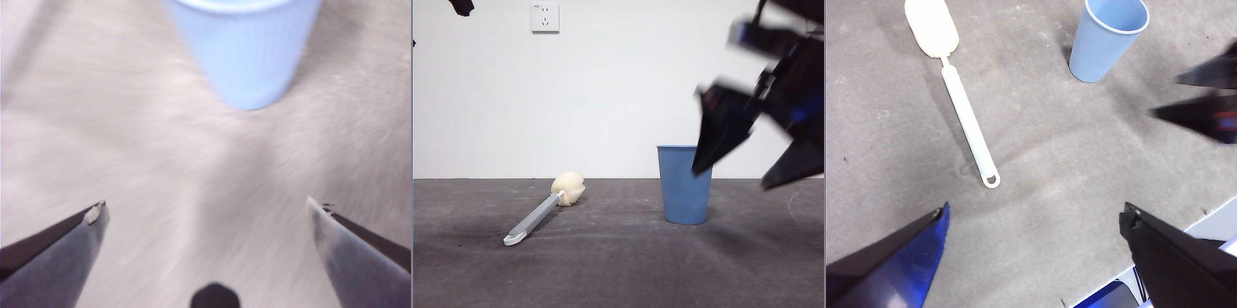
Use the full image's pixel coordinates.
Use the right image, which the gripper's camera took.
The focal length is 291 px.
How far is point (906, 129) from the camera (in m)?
0.348
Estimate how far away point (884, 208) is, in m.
0.304
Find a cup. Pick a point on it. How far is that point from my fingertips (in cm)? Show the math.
Where the fingertips would meet: at (1038, 224), depth: about 12.3 cm
Cup: at (1108, 39), depth: about 34.2 cm
Forward = object depth - fingertip depth = 34.2 - 12.3 = 21.9 cm
Right of the fingertips: about 8.4 cm
Down from the fingertips: about -16.3 cm
Distance = sqrt(forward^2 + right^2 + down^2) = sqrt(21.9^2 + 8.4^2 + (-16.3)^2) = 28.6 cm
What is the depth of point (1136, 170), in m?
0.383
